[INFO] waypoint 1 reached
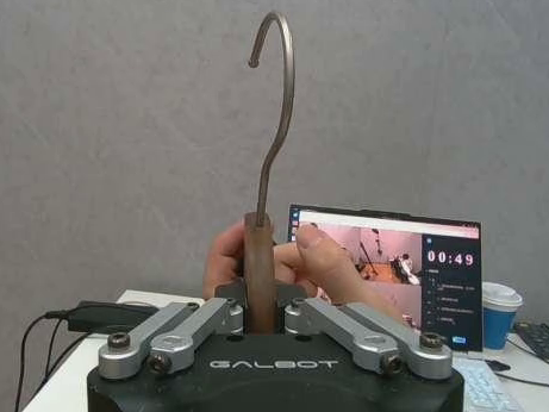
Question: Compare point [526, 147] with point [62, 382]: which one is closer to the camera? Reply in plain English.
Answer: In the comparison between point [526, 147] and point [62, 382], the closer to the camera is point [62, 382].

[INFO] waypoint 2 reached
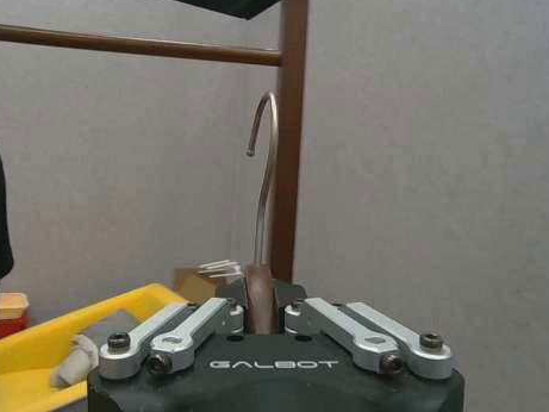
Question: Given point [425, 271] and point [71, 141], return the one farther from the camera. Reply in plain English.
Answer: Depth comparison of point [425, 271] and point [71, 141]: the farther is point [71, 141].

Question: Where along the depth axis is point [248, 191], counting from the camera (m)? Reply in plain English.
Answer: Measured from the camera, point [248, 191] is 2.015 m away.

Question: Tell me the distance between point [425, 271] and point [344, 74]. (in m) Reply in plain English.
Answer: The distance separating point [425, 271] and point [344, 74] is roughly 0.665 m.

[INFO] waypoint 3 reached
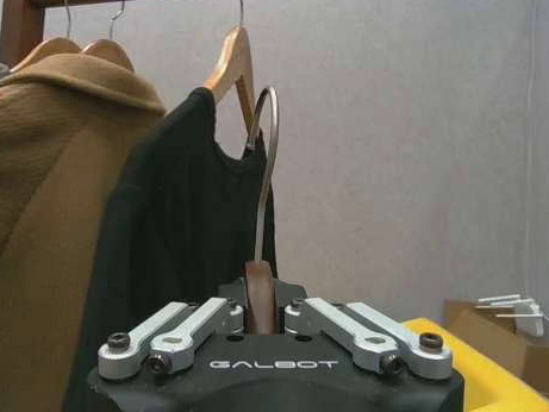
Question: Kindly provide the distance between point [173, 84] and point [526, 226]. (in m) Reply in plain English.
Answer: The segment joining point [173, 84] and point [526, 226] has a length of 1.649 m.

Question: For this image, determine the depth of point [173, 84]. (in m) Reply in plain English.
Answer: The estimated depth of point [173, 84] from the camera is 2.005 m.

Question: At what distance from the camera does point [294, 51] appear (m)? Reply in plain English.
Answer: The distance from the camera to point [294, 51] is 2.030 m.

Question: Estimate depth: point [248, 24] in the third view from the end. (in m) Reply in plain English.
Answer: Relative to the camera, point [248, 24] in the third view from the end sits at a depth of 0.987 m.

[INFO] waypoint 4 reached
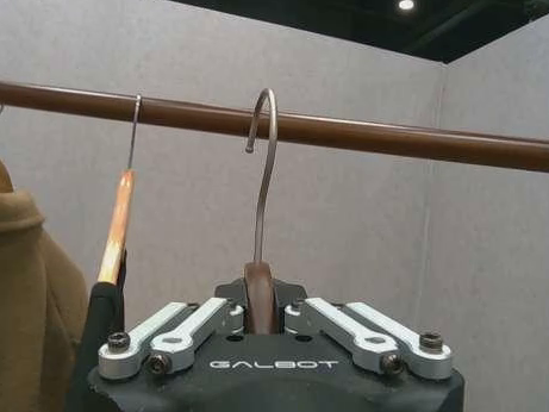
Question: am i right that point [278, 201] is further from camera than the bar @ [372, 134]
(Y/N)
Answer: Y.

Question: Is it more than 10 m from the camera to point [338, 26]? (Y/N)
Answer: N.

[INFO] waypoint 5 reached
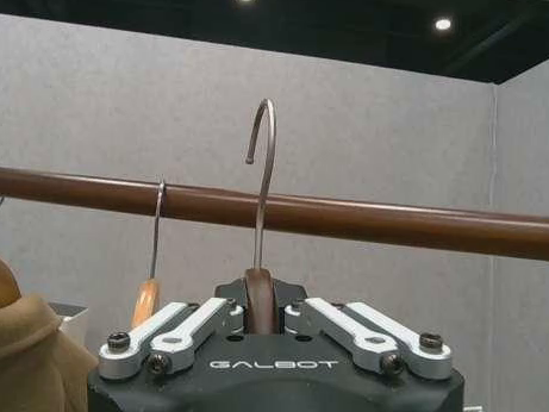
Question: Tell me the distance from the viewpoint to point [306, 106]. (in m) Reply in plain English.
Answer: Point [306, 106] is at a depth of 1.977 m.

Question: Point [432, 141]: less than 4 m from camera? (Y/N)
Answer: Y.

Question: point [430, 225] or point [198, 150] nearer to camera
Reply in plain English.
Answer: In this photo, of point [430, 225] and point [198, 150], the one closer to the camera is point [430, 225].

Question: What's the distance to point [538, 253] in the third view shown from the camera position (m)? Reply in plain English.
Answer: Point [538, 253] in the third view shown has a depth from the camera of 1.989 m.

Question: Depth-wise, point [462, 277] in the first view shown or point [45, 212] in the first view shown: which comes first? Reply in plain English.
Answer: Between point [45, 212] in the first view shown and point [462, 277] in the first view shown, the nearer to the camera turns out to be point [462, 277] in the first view shown.

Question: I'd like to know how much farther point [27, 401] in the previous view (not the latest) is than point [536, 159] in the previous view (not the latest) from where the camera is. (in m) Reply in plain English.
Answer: The front-to-back separation from point [536, 159] in the previous view (not the latest) back to point [27, 401] in the previous view (not the latest) is 0.080 m.

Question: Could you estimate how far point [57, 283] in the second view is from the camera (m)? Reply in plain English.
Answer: Point [57, 283] in the second view is at a depth of 1.756 m.

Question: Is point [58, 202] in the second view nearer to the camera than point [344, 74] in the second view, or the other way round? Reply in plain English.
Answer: Between point [344, 74] in the second view and point [58, 202] in the second view, the one more in the foreground is point [344, 74] in the second view.

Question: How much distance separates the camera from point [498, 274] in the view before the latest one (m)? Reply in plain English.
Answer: Looking through the camera, point [498, 274] in the view before the latest one is about 1.749 m away.

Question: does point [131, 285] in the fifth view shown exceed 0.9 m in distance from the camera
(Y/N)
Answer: Y.

